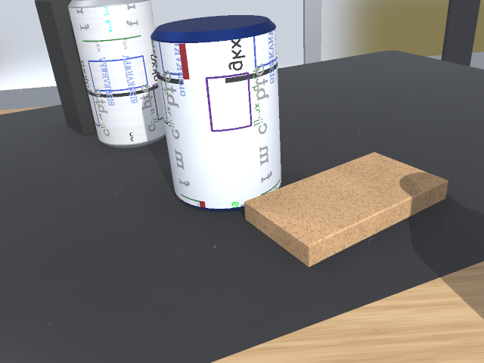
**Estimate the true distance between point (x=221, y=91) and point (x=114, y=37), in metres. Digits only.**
0.15

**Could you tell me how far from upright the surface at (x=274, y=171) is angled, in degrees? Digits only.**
0

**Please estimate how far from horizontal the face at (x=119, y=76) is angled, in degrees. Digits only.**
90

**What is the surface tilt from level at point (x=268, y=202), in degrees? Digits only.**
0

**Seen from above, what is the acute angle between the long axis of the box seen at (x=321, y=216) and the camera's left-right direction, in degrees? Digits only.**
33

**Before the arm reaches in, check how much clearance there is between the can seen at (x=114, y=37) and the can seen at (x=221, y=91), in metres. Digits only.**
0.08

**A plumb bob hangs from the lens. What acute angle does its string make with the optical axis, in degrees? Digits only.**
63

